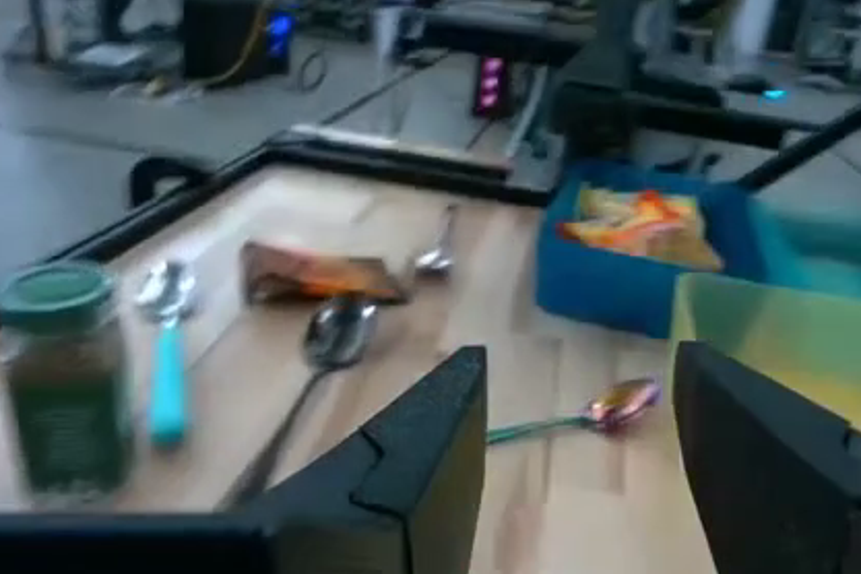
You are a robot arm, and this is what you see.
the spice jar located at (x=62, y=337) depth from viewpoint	0.28 m
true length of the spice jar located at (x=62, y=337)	0.11 m
